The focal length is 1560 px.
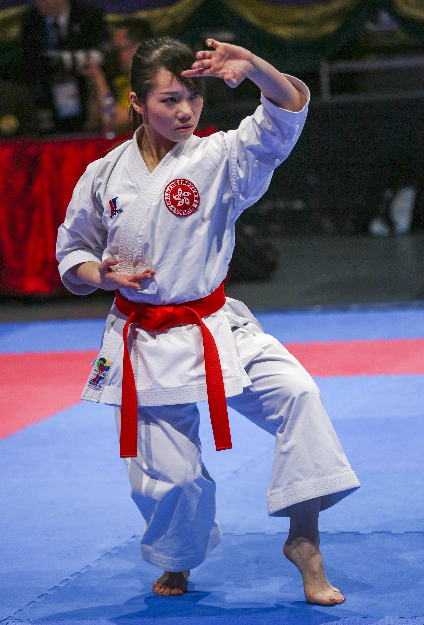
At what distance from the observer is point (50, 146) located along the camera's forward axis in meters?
13.3

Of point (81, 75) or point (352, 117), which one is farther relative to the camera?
point (352, 117)

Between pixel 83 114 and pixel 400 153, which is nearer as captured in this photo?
pixel 83 114

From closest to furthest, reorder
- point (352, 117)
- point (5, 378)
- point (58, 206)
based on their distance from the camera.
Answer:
point (5, 378), point (58, 206), point (352, 117)

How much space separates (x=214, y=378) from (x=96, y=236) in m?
0.66

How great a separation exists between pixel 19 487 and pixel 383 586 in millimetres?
2331

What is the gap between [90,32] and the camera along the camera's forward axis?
14.9 meters

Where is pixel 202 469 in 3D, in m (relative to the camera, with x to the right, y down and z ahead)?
(-0.03, 0.43, 4.33)

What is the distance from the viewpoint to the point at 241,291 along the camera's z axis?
14.2m

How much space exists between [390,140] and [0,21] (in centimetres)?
697

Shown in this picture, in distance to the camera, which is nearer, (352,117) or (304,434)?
(304,434)

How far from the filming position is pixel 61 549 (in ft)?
16.6

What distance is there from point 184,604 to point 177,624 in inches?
10.4

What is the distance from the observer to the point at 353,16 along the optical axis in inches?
582

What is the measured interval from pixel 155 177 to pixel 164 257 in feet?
0.76

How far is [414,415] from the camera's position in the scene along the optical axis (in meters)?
7.36

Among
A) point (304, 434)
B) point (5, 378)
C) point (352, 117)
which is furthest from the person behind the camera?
point (352, 117)

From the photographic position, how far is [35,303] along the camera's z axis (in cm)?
1436

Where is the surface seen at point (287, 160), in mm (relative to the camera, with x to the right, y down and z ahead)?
(1034, -2066, 21281)

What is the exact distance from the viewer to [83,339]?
11.4 meters

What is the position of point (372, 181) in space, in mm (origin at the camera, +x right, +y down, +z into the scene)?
(2185, -1779, 21312)

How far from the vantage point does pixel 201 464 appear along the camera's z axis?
4312 millimetres

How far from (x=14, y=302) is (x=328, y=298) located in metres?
3.16
